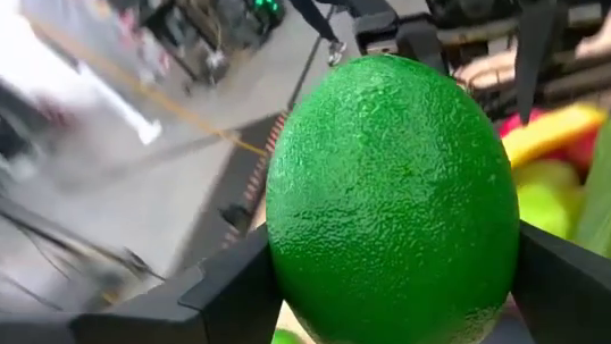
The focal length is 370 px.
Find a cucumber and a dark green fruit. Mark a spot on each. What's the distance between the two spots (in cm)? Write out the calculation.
Cucumber: pixel (608, 220), depth ≈ 27.3 cm
Dark green fruit: pixel (393, 203), depth ≈ 7.6 cm
Difference across the image ≈ 18.2 cm
Depth difference = 27.3 - 7.6 = 19.7 cm
Straight-line distance = sqrt(difference across the image^2 + depth difference^2) = sqrt(18.2^2 + 19.7^2) = 26.8 cm
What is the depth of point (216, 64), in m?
3.853
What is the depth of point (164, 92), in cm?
378.4
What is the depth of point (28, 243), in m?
3.159
